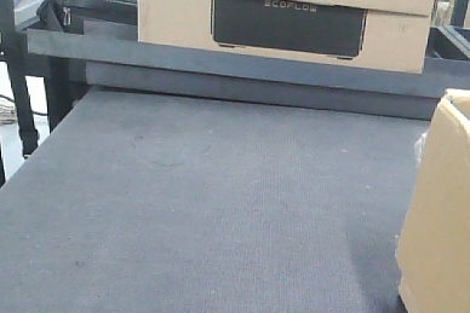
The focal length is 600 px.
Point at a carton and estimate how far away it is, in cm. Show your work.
Location: (356, 22)
Edge pixels: (138, 25), (429, 25)
Size in the image = 429 − 138 = 291 px
True size ≈ 50.7 cm
Depth = focal length × true size / size in the image = 600 × 50.7 / 291 = 104.5 cm
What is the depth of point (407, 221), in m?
0.547
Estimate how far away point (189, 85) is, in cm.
107.1
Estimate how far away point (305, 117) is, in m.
1.043
